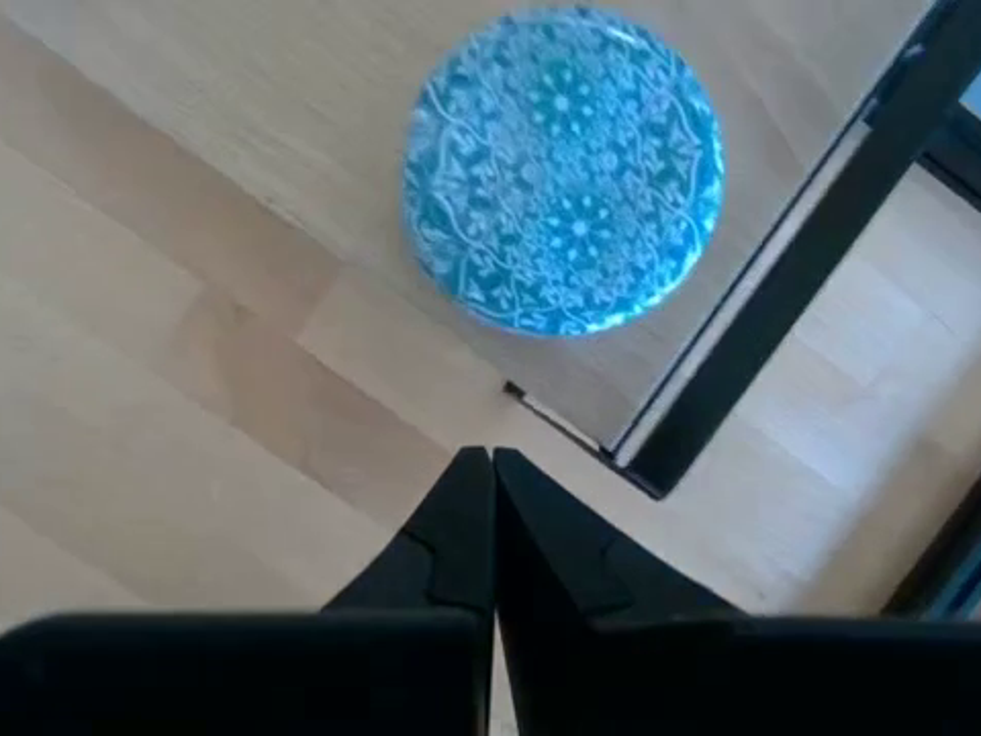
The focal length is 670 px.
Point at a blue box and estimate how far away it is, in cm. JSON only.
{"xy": [565, 168], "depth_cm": 12.4}
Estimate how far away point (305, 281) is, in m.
0.31
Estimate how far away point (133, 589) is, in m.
0.31
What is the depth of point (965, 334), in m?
0.32
